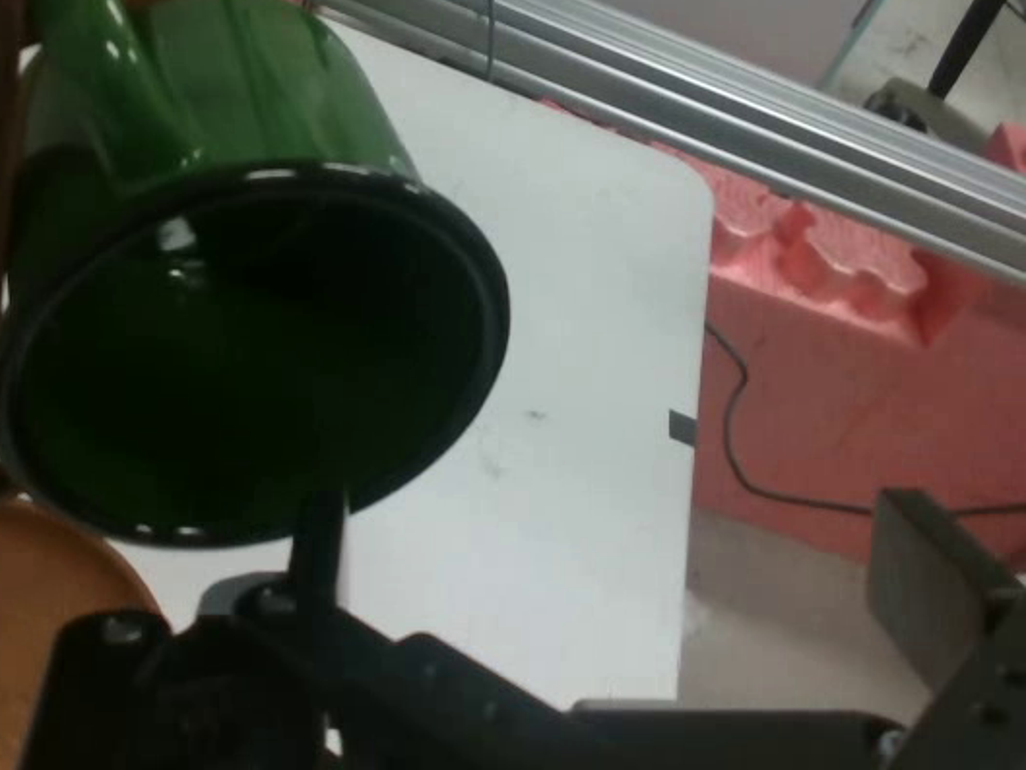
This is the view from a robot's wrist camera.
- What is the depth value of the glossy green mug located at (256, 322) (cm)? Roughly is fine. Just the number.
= 25
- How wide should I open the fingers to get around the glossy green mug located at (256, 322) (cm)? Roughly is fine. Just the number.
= 8
